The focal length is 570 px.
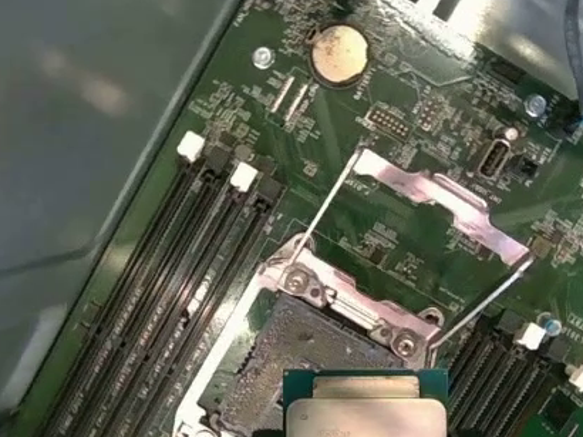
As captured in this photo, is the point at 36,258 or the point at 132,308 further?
the point at 132,308

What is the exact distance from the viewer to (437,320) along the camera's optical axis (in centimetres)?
20.9

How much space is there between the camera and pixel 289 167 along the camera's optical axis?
20.9 cm

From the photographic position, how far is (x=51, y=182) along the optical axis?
0.502ft

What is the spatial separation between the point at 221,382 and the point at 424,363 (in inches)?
3.02

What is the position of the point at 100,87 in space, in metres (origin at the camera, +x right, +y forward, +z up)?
(-0.049, 0.149, 0.034)

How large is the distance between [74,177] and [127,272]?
0.188ft

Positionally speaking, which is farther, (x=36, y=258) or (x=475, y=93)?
(x=475, y=93)

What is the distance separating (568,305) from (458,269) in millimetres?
44

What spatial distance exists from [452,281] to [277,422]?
85mm

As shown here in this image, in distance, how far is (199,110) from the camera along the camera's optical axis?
21.0cm

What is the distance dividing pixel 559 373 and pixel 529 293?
3.1 cm

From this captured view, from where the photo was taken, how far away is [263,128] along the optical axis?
0.21m

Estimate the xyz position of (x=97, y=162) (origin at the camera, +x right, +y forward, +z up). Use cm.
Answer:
(-5.8, 17.3, 1.6)

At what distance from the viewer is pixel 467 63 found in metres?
0.20

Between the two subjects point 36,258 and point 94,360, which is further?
point 94,360

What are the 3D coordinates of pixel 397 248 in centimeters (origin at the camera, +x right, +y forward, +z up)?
(4.0, 20.8, -1.1)

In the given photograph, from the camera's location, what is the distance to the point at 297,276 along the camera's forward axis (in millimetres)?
204

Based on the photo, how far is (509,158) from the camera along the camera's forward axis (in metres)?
0.20

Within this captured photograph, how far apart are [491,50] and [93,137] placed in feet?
0.46

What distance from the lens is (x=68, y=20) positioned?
12.0 centimetres
